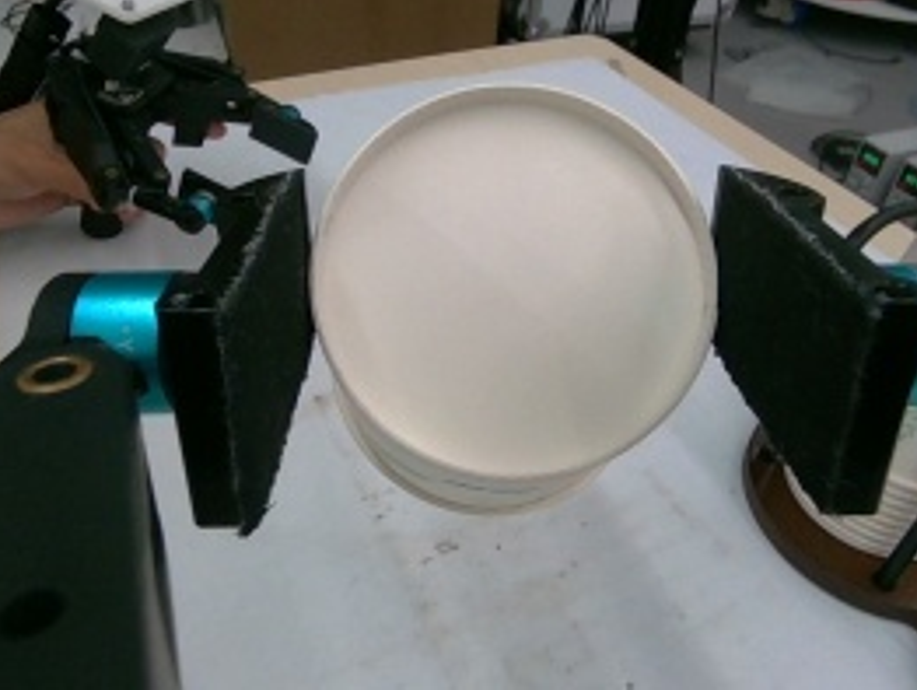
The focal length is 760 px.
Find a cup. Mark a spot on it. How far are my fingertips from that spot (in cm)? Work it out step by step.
Where the fingertips would meet: pixel (511, 313), depth ≈ 11.2 cm
Cup: pixel (512, 285), depth ≈ 10.4 cm
Ahead = object depth - fingertip depth = 10.4 - 11.2 = -0.8 cm
Right of the fingertips ≈ 0.0 cm
Down from the fingertips ≈ -0.4 cm
Distance = √(ahead² + right² + down²) = √((-0.8)² + 0.0² + (-0.4)²) = 0.9 cm
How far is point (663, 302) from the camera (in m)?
0.103
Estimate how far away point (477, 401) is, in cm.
10.0
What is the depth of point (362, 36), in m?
2.146
